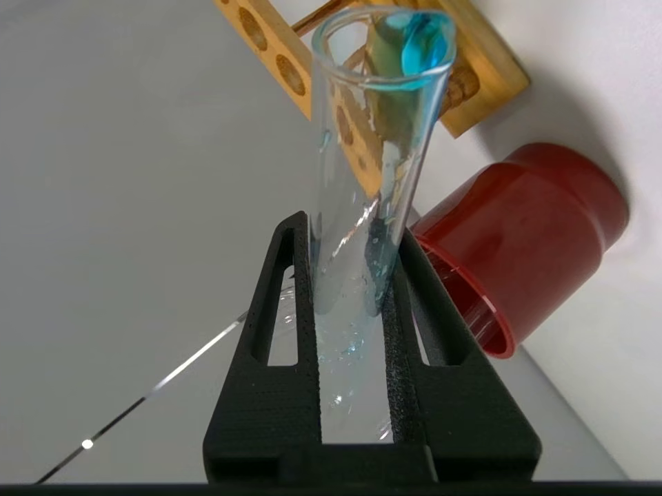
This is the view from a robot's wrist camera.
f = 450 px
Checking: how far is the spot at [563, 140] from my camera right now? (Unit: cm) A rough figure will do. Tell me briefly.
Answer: Somewhere near 23 cm.
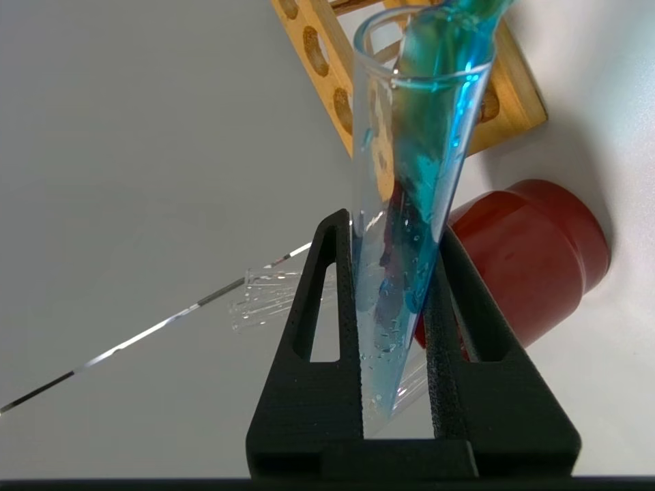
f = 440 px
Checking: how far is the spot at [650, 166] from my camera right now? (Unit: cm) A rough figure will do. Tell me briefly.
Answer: Somewhere near 17 cm.
